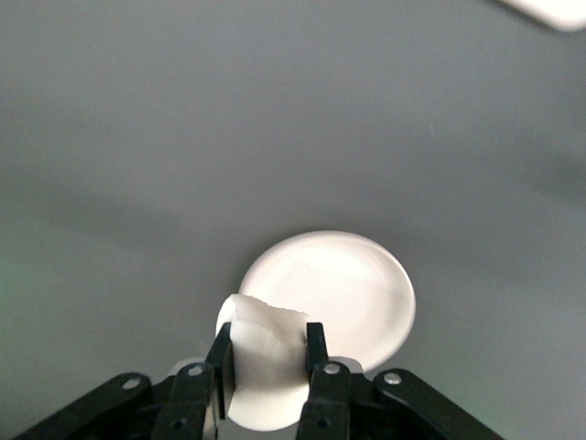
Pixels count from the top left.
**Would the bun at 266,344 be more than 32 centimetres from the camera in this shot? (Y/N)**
N

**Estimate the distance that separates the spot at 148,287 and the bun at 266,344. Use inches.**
13.2 inches

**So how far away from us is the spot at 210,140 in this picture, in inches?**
14.2 inches

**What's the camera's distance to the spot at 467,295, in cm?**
43.4 centimetres

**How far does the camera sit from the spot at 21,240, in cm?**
40.3 centimetres

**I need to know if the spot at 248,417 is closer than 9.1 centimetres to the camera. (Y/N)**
N

